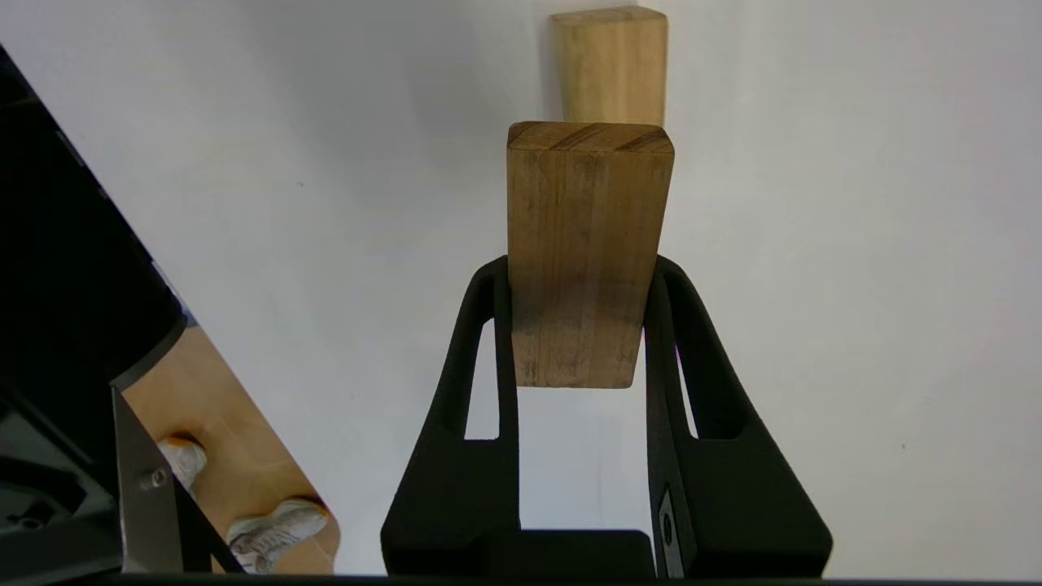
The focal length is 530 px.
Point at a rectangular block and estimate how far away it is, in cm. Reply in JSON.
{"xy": [591, 155], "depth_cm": 10.2}
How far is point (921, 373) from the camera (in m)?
0.31
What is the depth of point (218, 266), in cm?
22.3
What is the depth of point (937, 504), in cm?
37.3
